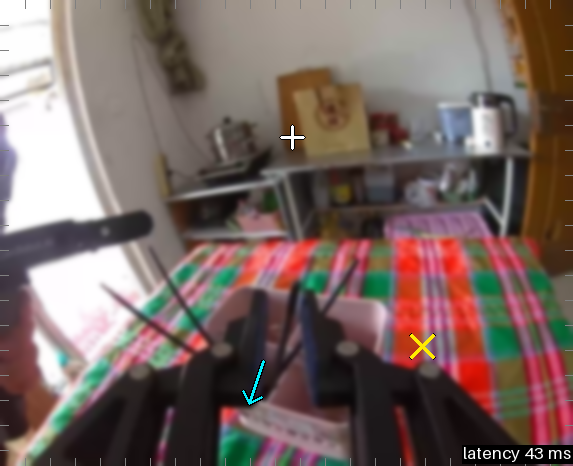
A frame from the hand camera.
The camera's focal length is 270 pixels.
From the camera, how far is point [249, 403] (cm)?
6.4

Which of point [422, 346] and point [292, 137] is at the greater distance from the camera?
point [292, 137]

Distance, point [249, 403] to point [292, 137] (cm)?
150.9

